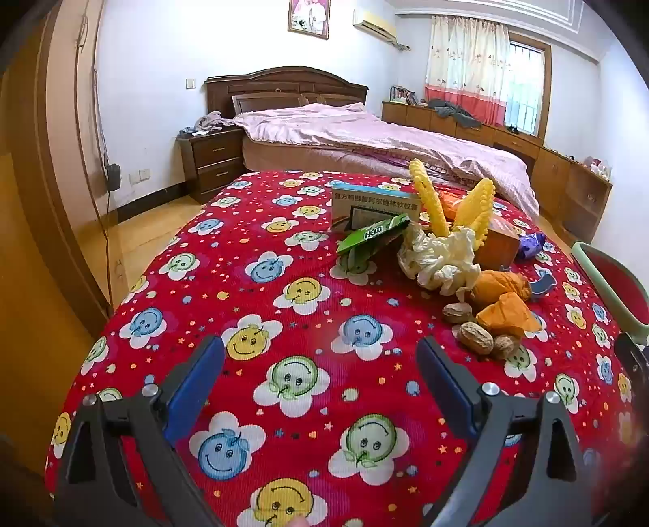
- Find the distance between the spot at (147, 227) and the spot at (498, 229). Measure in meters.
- 1.869m
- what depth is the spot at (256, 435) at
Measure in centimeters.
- 10.3cm
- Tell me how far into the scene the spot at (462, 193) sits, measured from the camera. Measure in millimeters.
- 406mm
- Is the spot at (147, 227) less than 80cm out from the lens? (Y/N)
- N
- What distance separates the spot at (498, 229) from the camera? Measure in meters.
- 0.193m
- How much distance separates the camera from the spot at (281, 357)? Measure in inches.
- 5.6in
